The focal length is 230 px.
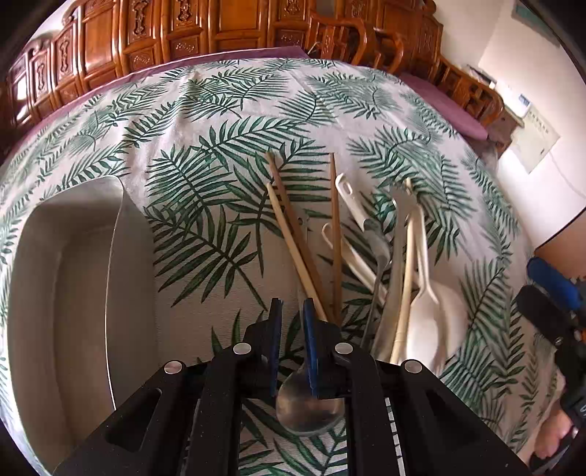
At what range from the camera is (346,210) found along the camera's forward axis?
17.8 cm

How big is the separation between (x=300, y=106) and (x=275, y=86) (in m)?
0.078

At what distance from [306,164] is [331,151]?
0.037m

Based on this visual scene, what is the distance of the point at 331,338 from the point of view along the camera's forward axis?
0.085 meters

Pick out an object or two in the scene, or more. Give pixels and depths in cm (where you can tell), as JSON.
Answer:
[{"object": "white rectangular tray", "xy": [66, 293]}, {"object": "white ladle", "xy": [435, 322], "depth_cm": 11.3}, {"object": "metal spoon", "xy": [310, 409], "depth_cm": 10.1}]

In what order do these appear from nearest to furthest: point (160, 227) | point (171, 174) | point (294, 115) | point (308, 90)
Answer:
point (160, 227) < point (171, 174) < point (294, 115) < point (308, 90)

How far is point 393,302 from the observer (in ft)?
0.433

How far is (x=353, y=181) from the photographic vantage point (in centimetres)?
19.4

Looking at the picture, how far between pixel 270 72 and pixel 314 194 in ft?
0.989

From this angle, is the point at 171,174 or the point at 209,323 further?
the point at 171,174

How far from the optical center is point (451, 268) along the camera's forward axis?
167 mm

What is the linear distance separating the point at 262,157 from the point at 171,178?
0.280 feet

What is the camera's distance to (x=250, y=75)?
29.2 centimetres

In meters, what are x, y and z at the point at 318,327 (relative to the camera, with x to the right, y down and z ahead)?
(0.011, 0.033, 0.092)

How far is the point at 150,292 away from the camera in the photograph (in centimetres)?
12.4

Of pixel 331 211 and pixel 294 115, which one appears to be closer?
pixel 331 211

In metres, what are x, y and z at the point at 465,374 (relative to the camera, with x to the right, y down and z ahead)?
(0.144, 0.104, 0.123)

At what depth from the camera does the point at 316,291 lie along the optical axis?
14.0cm
